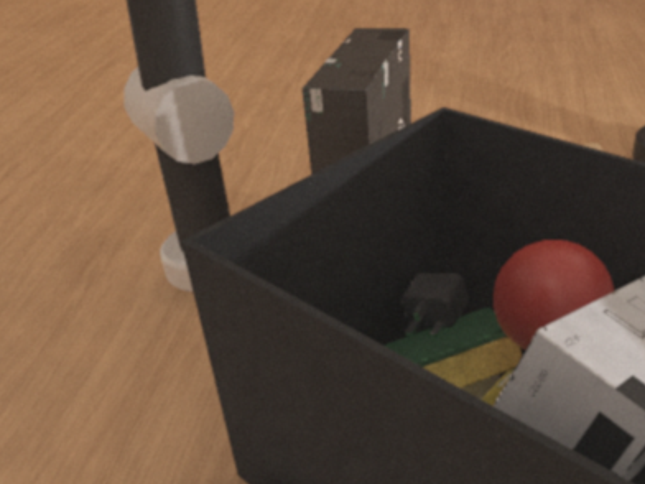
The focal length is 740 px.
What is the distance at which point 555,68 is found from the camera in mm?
1279

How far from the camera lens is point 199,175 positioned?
29.51 inches

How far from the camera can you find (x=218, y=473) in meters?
0.58

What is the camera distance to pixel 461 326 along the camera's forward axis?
0.57 meters
